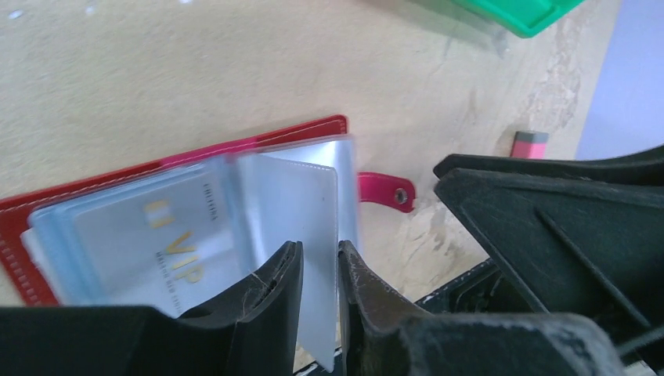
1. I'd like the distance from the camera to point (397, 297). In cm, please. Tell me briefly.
The z-distance from the camera to point (397, 297) is 8.3 centimetres.
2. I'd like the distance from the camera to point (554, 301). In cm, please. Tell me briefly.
The z-distance from the camera to point (554, 301) is 12.3 centimetres.
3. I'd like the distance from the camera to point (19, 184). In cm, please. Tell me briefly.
The z-distance from the camera to point (19, 184) is 11.5 centimetres.
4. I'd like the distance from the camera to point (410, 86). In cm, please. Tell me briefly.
The z-distance from the camera to point (410, 86) is 23.4 centimetres.
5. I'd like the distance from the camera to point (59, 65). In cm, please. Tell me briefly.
The z-distance from the camera to point (59, 65) is 11.2 centimetres.
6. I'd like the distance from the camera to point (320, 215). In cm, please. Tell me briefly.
The z-distance from the camera to point (320, 215) is 14.7 centimetres.
